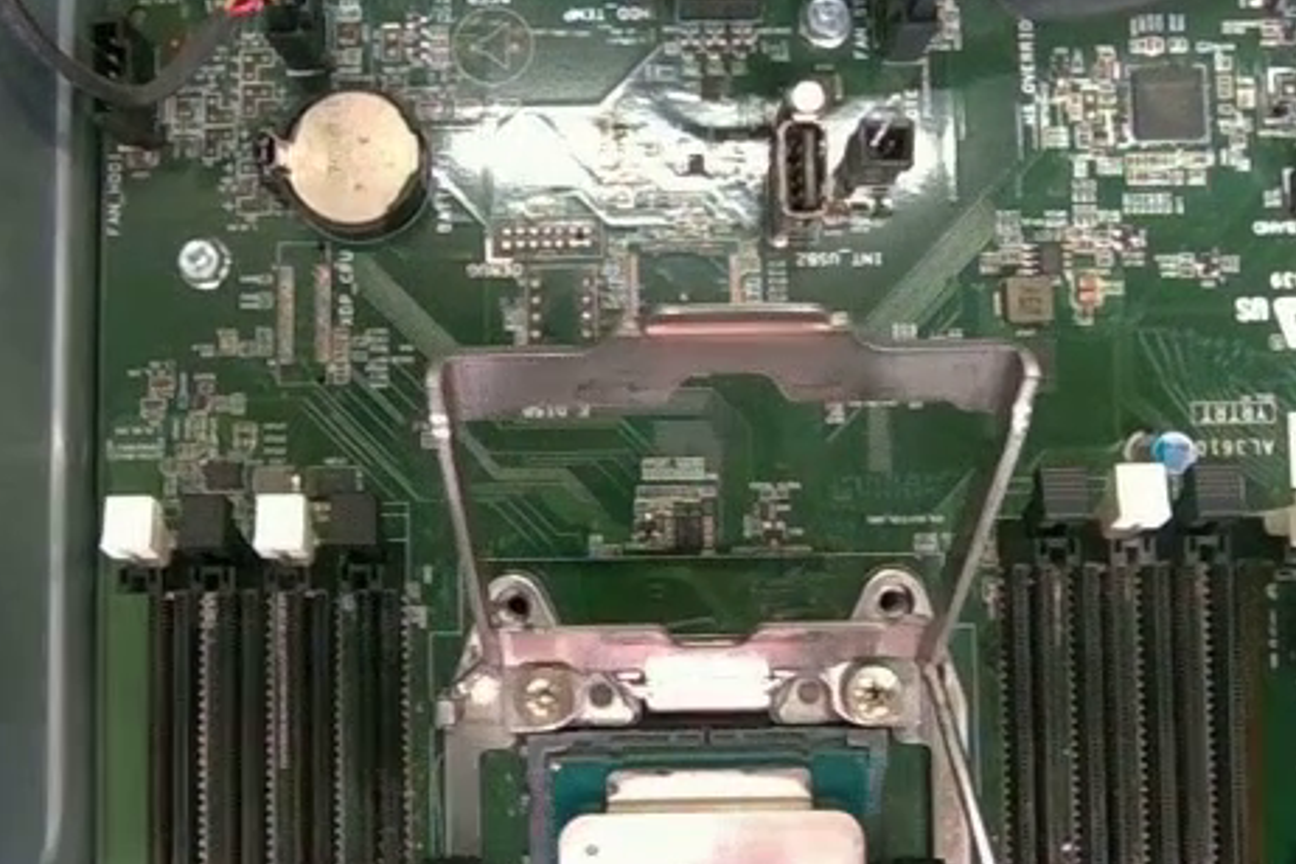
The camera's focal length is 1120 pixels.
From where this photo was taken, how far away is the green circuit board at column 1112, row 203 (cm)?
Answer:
Roughly 16.7 cm.
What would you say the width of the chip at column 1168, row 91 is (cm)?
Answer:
About 1.1 cm.
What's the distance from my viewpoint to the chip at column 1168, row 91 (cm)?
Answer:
Roughly 16.7 cm.
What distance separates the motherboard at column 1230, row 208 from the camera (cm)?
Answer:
About 16.6 cm from the camera.
